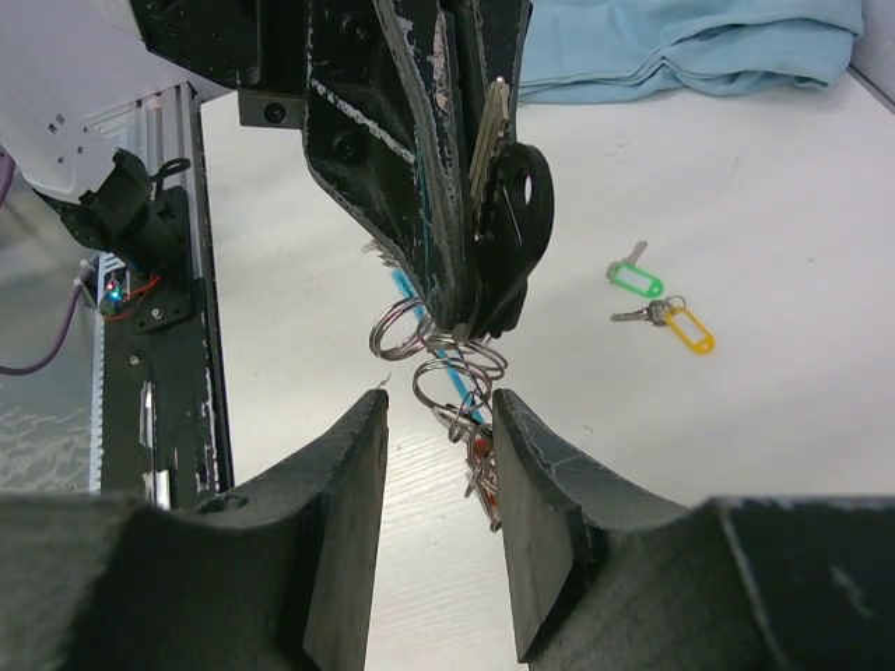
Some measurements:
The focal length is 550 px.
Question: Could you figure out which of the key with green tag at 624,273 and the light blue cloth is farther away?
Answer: The light blue cloth, by depth.

